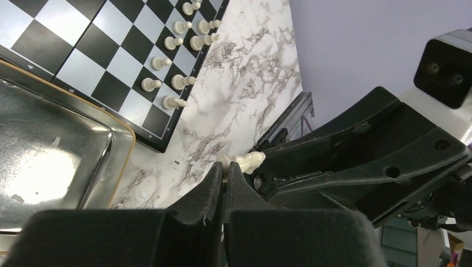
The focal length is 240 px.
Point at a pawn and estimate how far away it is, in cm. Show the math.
Location: (205, 26)
Endpoints: (197, 27), (218, 26)
Span in the image = √((218 - 197)² + (27 - 26)²) = 21 px
Real span ≈ 3.0 cm
Depth = focal length × real span / span in the image = 240 × 3.0 / 21 = 34.3 cm
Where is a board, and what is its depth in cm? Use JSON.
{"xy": [85, 43], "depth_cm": 22.6}
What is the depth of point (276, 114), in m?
0.61
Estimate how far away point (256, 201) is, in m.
0.09
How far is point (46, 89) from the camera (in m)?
0.19
